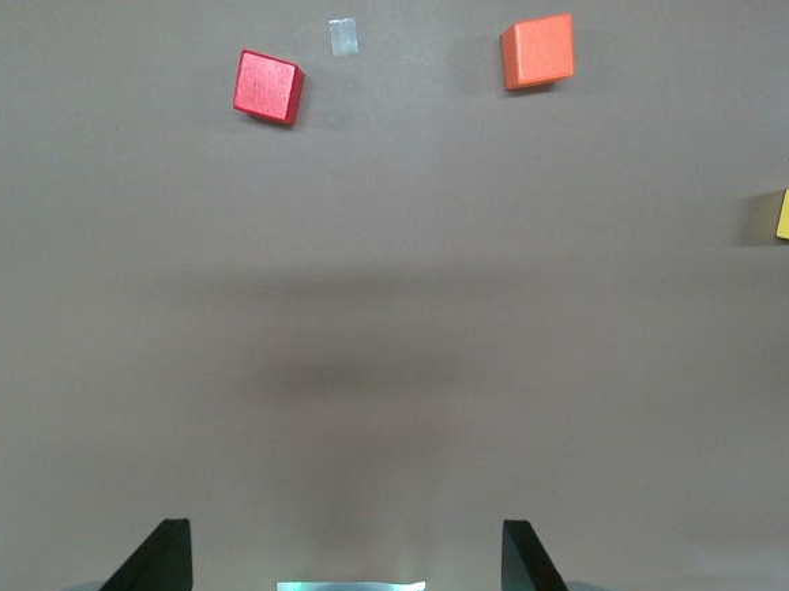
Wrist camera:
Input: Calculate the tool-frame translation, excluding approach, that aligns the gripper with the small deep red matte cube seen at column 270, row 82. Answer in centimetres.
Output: 8.8 cm to the left, then 25.5 cm up.
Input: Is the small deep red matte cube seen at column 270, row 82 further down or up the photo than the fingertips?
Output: Up.
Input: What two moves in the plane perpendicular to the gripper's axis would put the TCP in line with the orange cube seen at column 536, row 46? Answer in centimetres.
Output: 14.4 cm to the right, then 28.4 cm up.
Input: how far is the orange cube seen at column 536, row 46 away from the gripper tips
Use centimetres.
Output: About 44.9 cm.
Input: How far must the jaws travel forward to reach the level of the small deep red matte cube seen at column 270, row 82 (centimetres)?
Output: About 31.9 cm.
